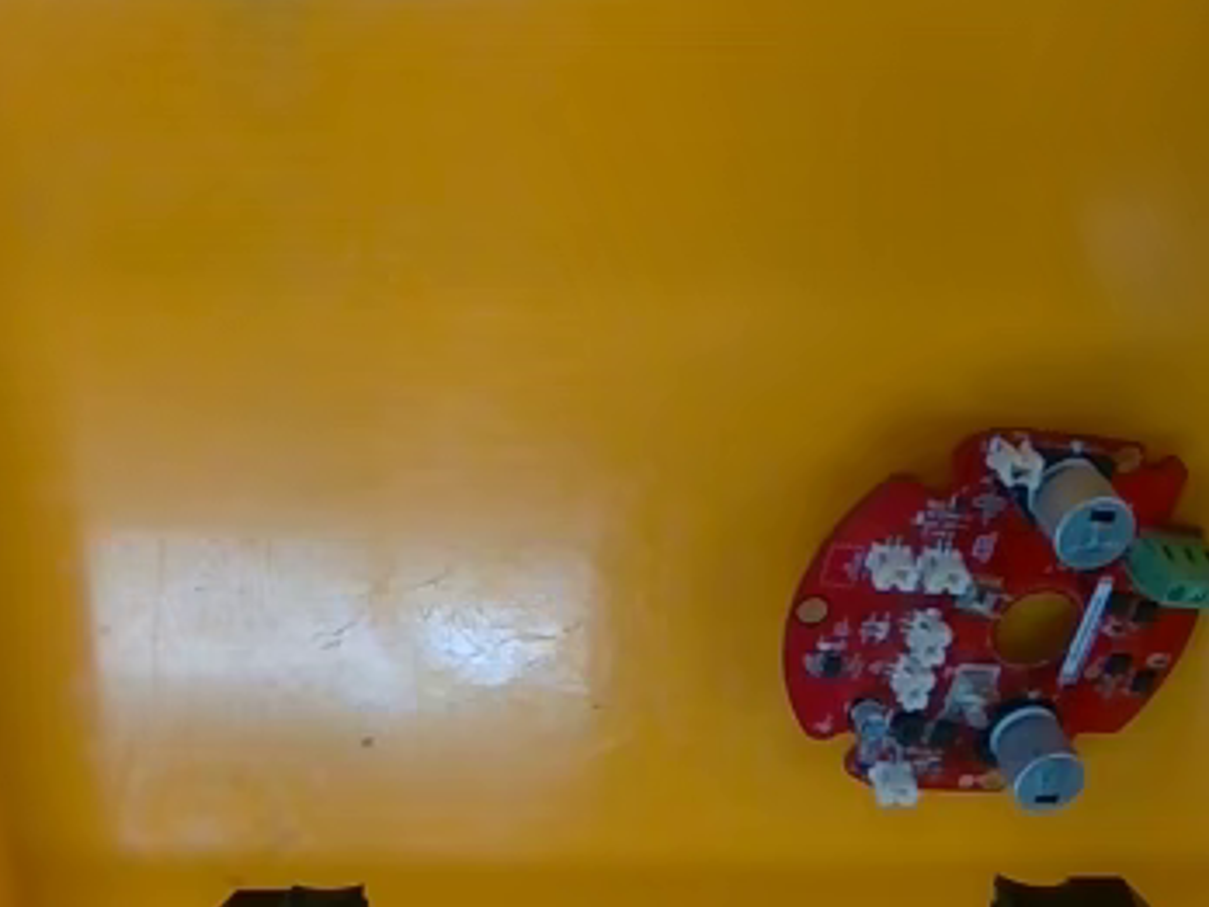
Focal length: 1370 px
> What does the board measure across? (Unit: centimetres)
9 cm
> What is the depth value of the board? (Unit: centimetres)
28 cm
